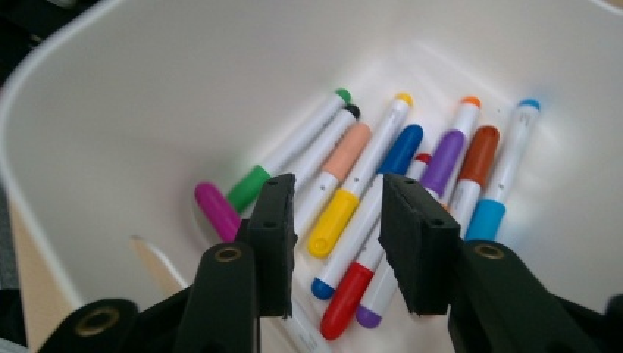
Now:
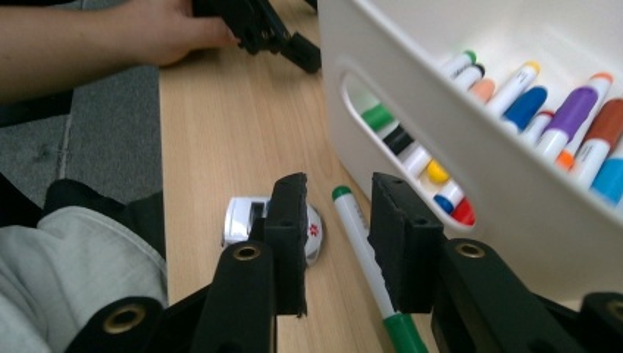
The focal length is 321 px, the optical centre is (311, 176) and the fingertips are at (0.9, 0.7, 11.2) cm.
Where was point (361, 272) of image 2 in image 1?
out of view
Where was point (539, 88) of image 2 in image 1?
[414, 126]
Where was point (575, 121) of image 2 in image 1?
[443, 169]
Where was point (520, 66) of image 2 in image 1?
[392, 100]
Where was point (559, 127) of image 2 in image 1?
[432, 178]
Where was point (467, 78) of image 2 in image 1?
[340, 126]
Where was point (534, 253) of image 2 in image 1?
out of view
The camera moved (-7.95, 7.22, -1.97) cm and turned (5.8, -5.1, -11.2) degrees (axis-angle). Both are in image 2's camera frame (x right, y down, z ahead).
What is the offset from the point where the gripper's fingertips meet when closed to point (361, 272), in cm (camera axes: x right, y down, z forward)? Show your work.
In image 1: out of view, so can't triangulate
Depth by eye ≈ 21.0 cm
Right of the camera = (x − centre x) × depth / focal length = (361 − 311) × 21.0 / 321 = 3.3 cm
Down from the camera = (y − centre y) × depth / focal length = (272 − 176) × 21.0 / 321 = 6.3 cm
Offset = (right, down, depth) − fingertips = (3.3, 6.3, 21.0) − (0.9, 0.7, 11.2) = (2.4, 5.6, 9.8) cm
Between the fingers? no
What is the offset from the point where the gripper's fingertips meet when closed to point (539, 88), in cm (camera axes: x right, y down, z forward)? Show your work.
In image 1: (414, 126)
Lens distortion: small
Corrected for the turn = (414, 126) rotated by (-5.8, 5.1, 11.2) degrees = (450, 182)
Shift in y = 182 − 88 = 94 px
Pixels from centre = 182 − 176 = 6 px
Depth = (focal length × move down − pixels from centre × move ahead) / shift = (321 × 7.22 − 6 × (-1.97)) / 94 = (2317.62 − (-11.82)) / 94 = 2329.44 / 94 = 24.8 cm
Right of the camera ≈ 17.9 cm
Down from the camera ≈ -6.9 cm
Offset = (right, down, depth) − fingertips = (17.9, -6.9, 24.8) − (0.9, 0.7, 11.2) = (17.0, -7.6, 13.6) cm
Between the fingers? no
